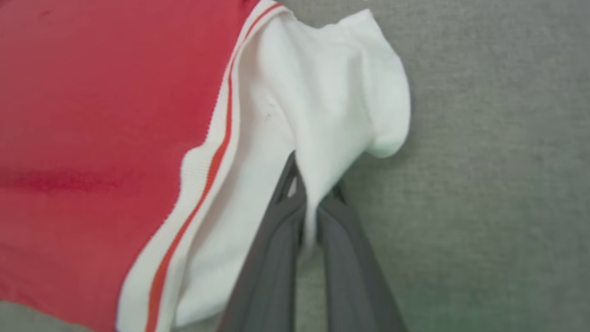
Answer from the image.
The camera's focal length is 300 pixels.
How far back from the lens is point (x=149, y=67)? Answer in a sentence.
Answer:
Point (x=149, y=67) has a depth from the camera of 0.182 m.
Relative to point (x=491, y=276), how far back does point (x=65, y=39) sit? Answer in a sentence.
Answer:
Point (x=65, y=39) is farther from the camera than point (x=491, y=276) by 0.117 m.
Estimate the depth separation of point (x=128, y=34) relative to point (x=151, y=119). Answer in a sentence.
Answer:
From the camera, point (x=128, y=34) is more distant than point (x=151, y=119) by 0.038 m.
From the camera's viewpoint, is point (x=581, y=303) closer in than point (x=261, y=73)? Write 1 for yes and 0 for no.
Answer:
1
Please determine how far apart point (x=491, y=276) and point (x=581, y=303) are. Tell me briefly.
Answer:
Straight-line distance, point (x=491, y=276) to point (x=581, y=303): 0.028 m.
